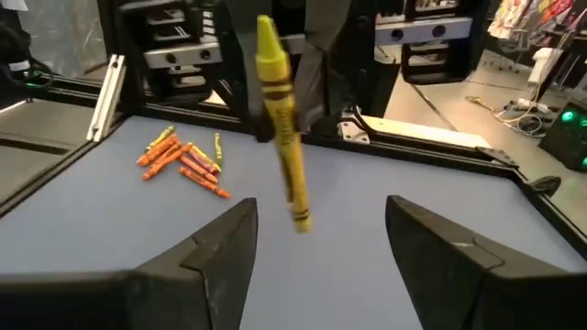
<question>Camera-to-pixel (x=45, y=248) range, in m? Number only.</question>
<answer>0.294</answer>
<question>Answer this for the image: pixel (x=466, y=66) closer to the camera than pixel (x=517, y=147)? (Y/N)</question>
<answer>Y</answer>
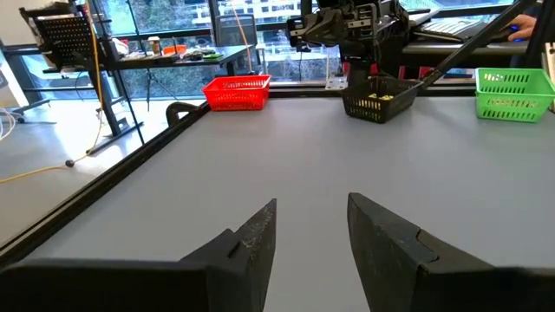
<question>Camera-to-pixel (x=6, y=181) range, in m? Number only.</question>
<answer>2.213</answer>
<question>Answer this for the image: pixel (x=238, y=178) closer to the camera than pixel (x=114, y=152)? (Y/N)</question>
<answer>Y</answer>
